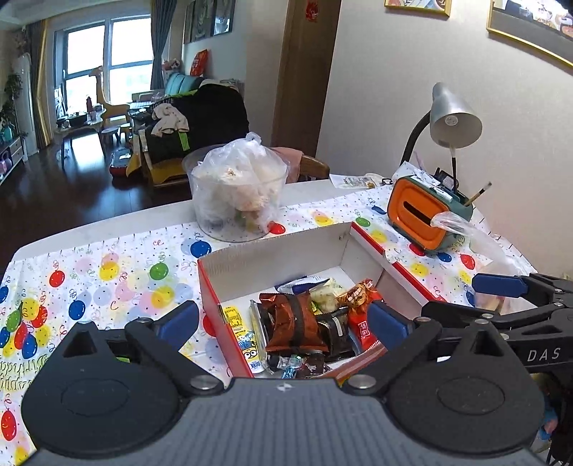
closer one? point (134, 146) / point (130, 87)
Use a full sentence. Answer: Of the two, point (134, 146) and point (130, 87), the one nearest the camera is point (134, 146).
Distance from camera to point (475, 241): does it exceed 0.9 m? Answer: no
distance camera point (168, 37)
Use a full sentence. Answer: From the lens, point (168, 37) is about 3.23 m away.
